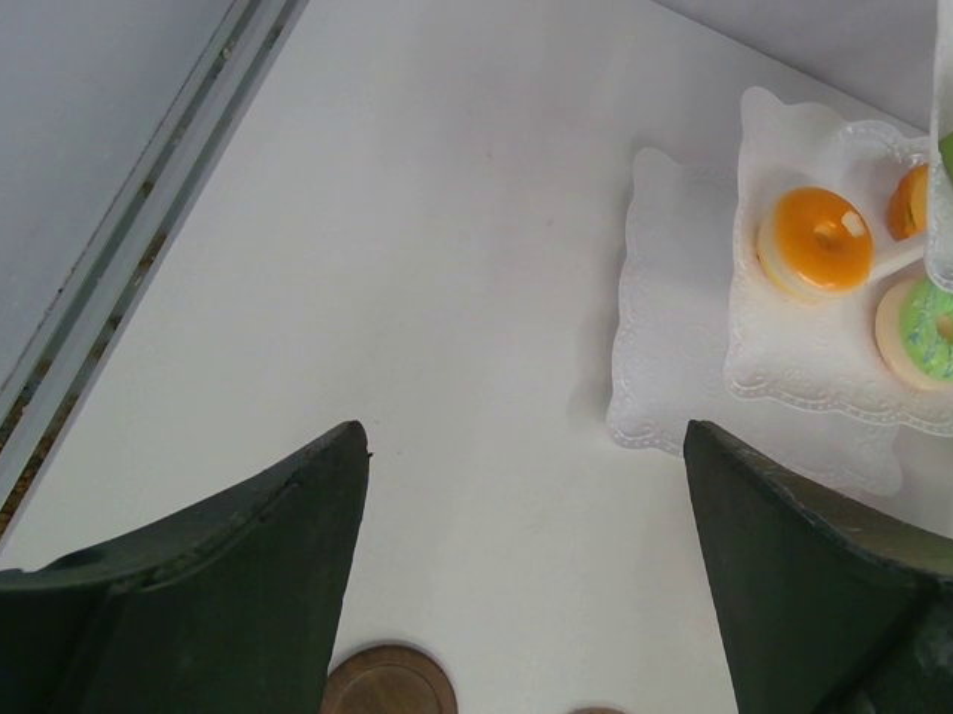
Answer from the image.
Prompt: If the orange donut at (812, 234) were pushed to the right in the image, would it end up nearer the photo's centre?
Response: no

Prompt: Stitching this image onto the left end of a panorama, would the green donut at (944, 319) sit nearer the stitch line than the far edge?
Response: yes

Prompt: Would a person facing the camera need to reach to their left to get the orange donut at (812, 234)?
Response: yes

